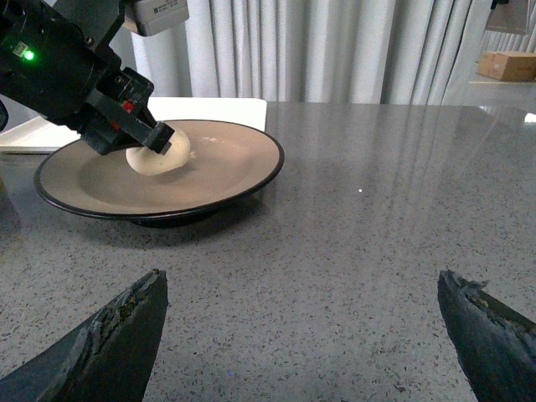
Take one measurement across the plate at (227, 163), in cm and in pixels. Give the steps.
True size: about 20.9 cm
Edges: (45, 200), (282, 149)
Size in the image = sqrt((282 - 45)^2 + (200 - 149)^2) = 242 px
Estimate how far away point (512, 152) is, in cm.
47.1
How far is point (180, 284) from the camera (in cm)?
23.4
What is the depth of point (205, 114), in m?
0.599
